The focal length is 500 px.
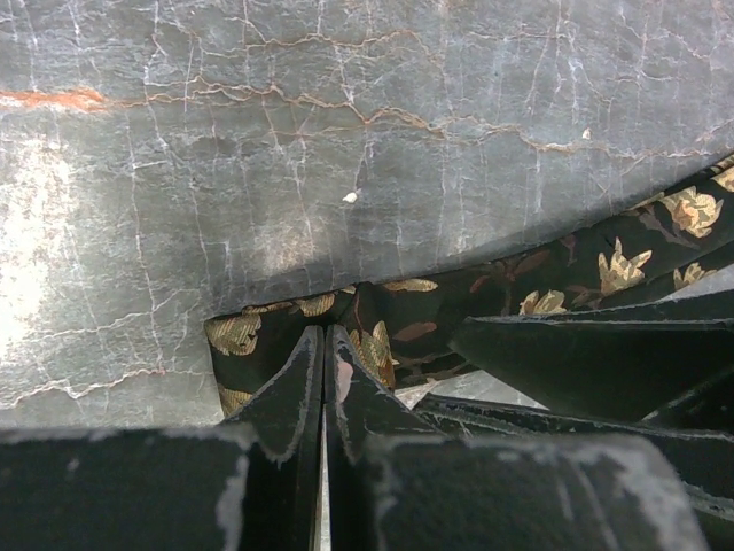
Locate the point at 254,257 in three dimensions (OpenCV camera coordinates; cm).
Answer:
(-3.7, -0.6, 16.1)

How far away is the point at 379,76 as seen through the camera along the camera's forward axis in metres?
0.167

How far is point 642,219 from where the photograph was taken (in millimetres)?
215

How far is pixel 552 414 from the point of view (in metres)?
0.120

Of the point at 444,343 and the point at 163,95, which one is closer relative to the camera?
the point at 163,95

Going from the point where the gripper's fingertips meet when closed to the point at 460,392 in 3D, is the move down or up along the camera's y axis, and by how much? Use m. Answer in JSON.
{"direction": "down", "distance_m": 0.028}

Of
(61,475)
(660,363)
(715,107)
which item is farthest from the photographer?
(715,107)

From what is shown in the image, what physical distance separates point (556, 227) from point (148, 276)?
0.160 metres

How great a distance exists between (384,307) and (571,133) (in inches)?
4.22

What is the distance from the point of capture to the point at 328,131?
16.3 centimetres

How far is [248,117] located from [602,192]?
152 millimetres

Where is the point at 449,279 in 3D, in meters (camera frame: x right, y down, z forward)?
(0.029, 0.001, 0.183)

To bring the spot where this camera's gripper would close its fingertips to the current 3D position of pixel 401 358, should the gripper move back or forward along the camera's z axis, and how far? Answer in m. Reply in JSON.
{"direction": "forward", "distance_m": 0.031}

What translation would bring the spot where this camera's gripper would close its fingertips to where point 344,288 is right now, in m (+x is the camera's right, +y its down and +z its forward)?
(0.005, -0.014, 0.023)

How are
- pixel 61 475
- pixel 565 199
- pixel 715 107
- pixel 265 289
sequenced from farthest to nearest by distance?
pixel 715 107
pixel 565 199
pixel 265 289
pixel 61 475

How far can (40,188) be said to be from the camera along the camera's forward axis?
13.2cm

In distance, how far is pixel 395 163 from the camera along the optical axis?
0.176 m

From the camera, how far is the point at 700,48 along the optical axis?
22.5 centimetres

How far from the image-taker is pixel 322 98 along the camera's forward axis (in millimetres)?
161

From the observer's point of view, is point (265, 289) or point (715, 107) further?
point (715, 107)

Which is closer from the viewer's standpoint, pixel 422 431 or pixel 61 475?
pixel 61 475

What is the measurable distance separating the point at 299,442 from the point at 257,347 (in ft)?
0.275

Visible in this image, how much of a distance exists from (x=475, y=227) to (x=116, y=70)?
0.133m

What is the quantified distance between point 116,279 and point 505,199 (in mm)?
143

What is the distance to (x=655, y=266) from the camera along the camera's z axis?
0.220m

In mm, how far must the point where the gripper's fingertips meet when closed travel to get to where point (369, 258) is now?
41

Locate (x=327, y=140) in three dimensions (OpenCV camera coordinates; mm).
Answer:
(-13, -45, 164)
